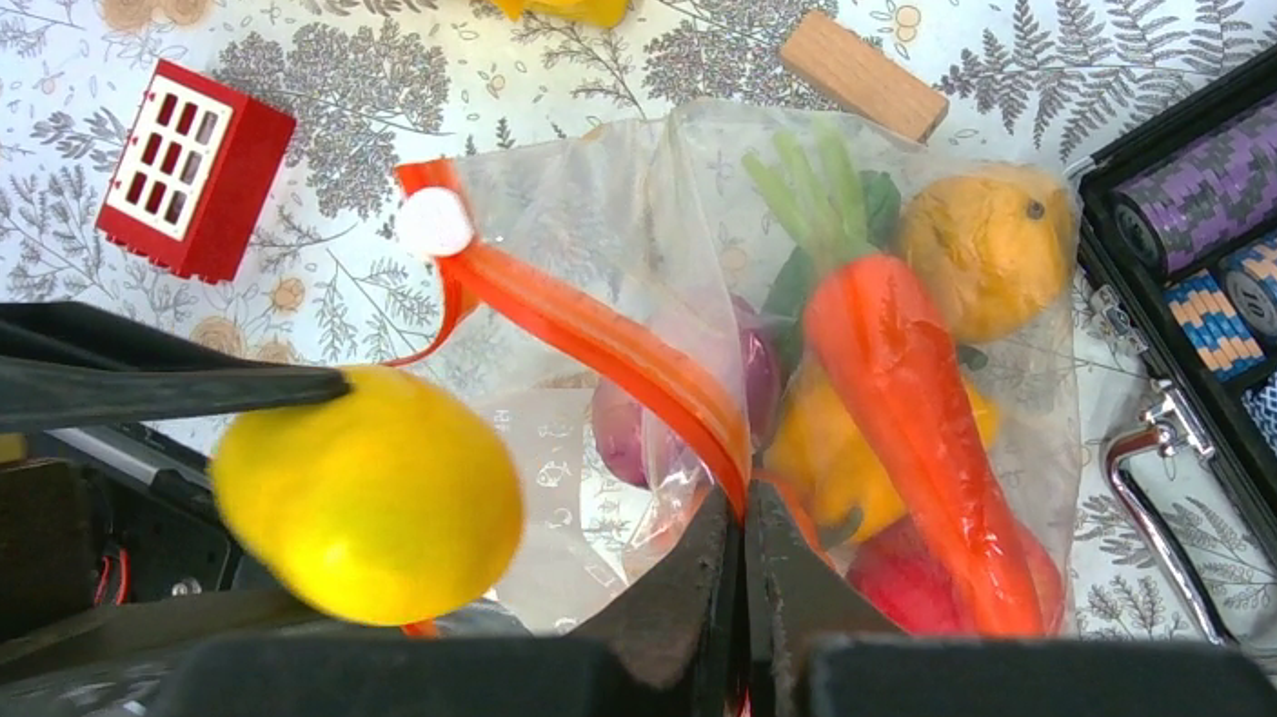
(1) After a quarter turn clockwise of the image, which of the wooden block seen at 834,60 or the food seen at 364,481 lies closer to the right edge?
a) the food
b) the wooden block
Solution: b) the wooden block
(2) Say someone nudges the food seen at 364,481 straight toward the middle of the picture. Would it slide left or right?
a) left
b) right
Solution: b) right
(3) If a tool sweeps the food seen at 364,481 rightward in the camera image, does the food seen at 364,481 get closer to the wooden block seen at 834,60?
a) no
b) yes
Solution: b) yes
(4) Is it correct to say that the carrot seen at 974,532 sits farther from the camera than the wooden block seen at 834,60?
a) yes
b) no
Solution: b) no
